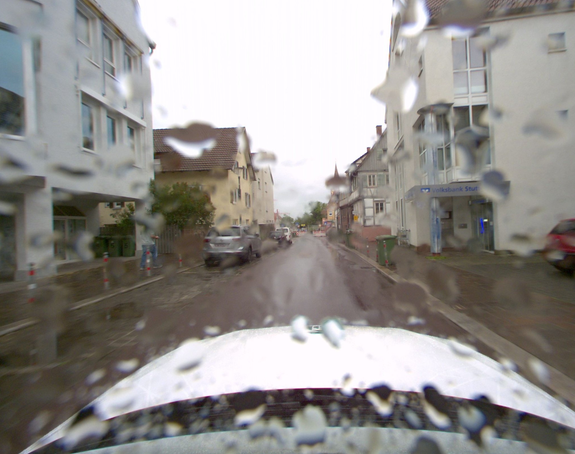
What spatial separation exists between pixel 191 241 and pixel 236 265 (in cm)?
640

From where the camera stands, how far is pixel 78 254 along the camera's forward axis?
14009 mm

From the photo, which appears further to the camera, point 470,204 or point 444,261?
point 470,204

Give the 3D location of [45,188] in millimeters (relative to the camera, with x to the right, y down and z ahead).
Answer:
(-7604, -1212, 9550)

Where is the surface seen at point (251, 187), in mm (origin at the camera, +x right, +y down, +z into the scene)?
(-4223, -4928, 34736)

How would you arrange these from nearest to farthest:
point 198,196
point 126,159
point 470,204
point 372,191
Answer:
point 470,204 < point 126,159 < point 198,196 < point 372,191

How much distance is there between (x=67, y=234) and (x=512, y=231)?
18544 millimetres

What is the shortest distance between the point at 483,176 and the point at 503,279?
5.87 m

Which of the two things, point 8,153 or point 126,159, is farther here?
point 126,159

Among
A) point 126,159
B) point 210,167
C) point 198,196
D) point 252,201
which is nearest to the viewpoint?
point 126,159

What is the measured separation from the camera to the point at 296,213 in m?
61.6

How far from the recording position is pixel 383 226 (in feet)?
82.6

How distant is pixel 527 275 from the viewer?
658 cm

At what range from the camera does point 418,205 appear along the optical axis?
12.8m

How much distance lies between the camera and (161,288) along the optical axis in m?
7.33

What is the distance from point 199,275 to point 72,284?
3221mm

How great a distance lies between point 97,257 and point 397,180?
17.7 meters

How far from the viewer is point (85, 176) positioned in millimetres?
11086

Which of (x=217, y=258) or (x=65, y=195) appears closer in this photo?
(x=217, y=258)

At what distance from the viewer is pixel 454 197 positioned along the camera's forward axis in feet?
40.9

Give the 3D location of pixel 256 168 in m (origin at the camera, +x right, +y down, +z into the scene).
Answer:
(-3.60, -7.32, 34.94)

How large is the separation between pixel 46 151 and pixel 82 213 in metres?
7.37

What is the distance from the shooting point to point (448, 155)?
1118cm
